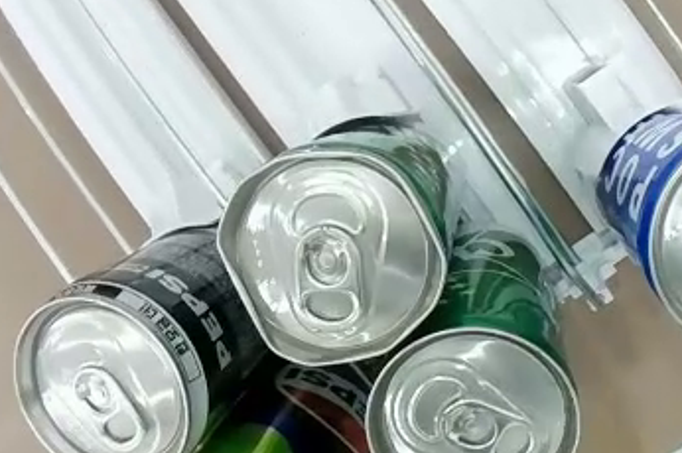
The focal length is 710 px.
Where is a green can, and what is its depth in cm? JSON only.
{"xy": [334, 237], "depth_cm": 15.8}
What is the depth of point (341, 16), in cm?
27.3
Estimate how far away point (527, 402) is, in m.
0.164
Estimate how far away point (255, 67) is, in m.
0.282
